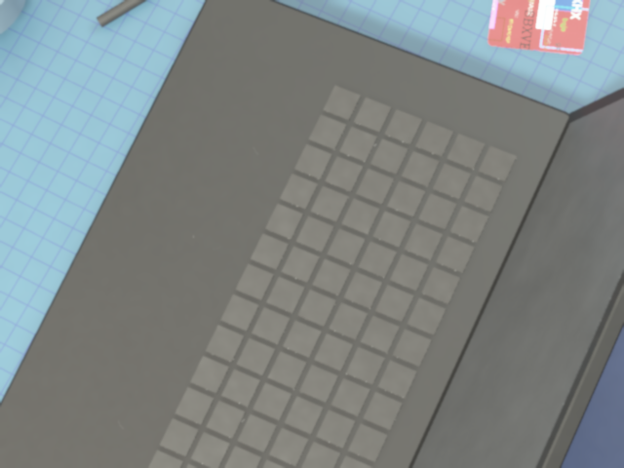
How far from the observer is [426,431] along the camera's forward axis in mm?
1200

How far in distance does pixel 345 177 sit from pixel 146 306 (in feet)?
0.429

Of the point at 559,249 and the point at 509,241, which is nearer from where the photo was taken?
the point at 559,249

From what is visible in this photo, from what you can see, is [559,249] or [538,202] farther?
[538,202]

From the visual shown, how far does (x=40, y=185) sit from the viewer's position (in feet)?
4.232

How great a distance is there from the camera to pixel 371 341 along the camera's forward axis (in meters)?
1.222

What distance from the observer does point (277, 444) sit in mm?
1211

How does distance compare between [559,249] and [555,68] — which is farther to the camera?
[555,68]

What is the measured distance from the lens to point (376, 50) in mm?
1276

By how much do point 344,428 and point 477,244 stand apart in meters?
0.124

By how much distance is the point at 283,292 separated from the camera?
1.237 metres

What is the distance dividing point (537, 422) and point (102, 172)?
1.169 feet

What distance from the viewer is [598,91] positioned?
126.4 cm

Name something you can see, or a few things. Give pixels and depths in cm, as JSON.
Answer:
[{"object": "laptop", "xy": [331, 267], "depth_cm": 123.8}]

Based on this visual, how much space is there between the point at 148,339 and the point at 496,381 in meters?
0.214

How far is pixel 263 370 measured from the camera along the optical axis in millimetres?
1224

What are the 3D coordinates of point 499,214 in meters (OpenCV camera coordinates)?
(0.102, -0.011, 1.236)

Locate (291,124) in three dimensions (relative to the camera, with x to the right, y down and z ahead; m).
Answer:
(-0.012, -0.061, 1.269)
